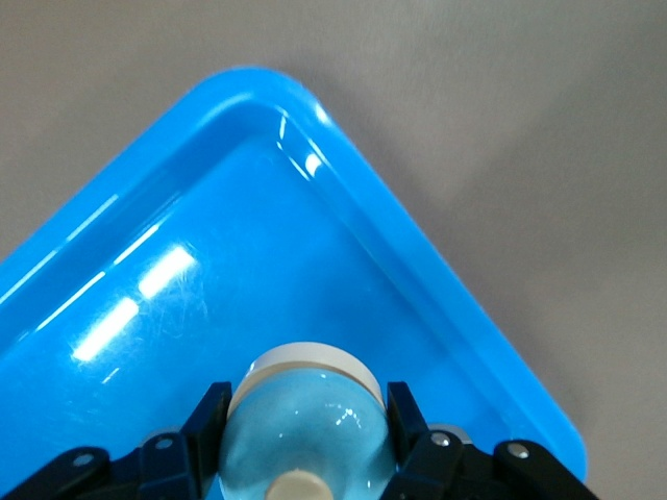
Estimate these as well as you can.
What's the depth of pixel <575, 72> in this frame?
0.192 meters.
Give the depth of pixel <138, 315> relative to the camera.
0.206 meters.
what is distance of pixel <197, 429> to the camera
0.120 meters.
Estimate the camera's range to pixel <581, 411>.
0.222 meters.
